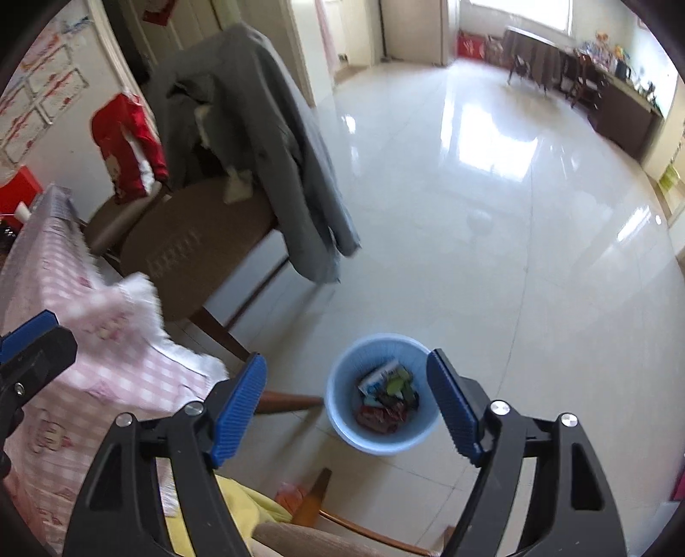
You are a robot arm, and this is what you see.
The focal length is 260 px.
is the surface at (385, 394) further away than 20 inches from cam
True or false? True.
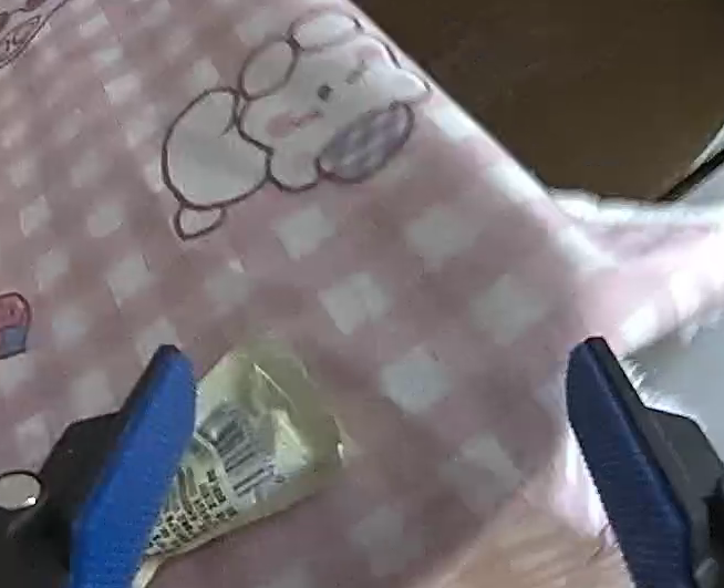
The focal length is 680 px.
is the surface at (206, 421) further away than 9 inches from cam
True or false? False.
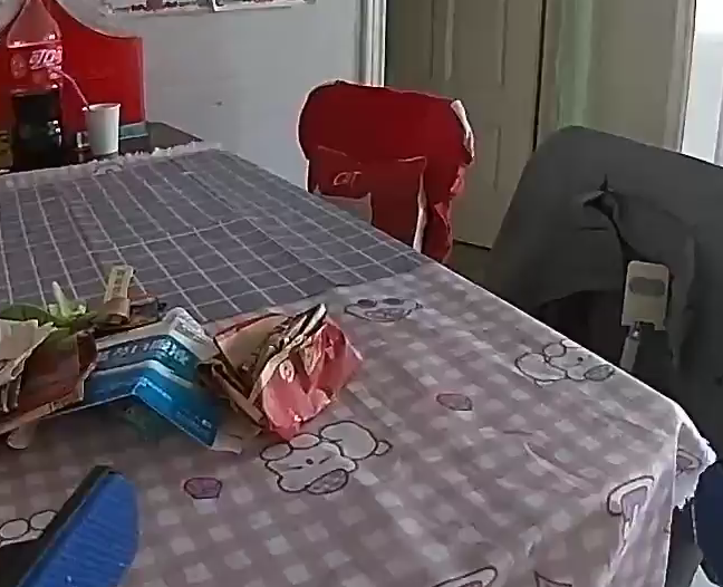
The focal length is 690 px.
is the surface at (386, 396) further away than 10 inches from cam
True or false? True.
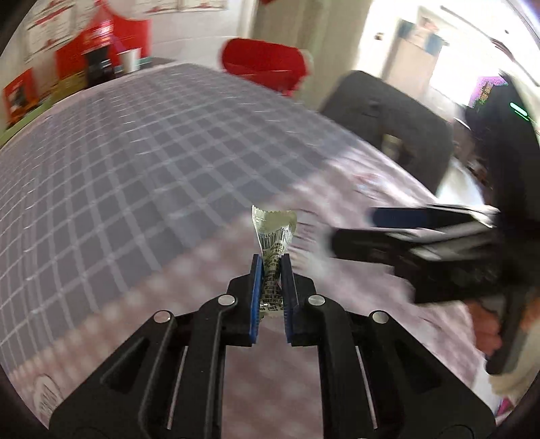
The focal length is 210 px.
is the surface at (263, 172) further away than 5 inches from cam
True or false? True.
